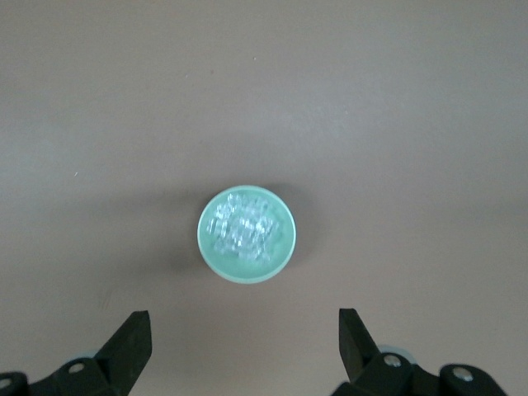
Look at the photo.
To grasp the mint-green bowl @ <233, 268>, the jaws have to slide left.
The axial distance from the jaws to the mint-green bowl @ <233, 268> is 291 mm.
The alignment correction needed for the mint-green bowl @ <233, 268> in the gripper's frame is 33 mm to the left and 74 mm down.
